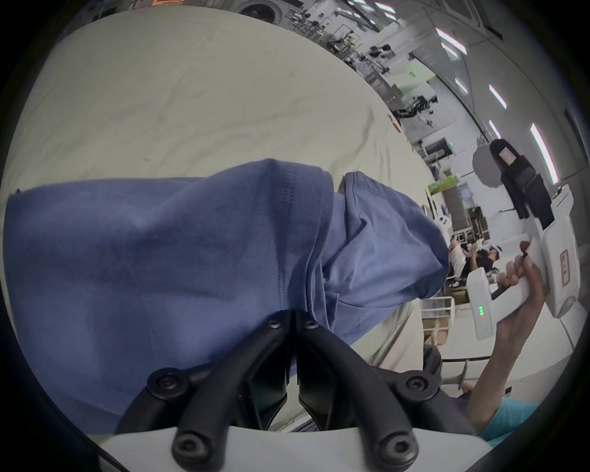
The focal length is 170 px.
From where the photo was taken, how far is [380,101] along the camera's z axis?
61.8 centimetres

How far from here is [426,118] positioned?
8.810 ft

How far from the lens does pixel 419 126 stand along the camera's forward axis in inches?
125.69
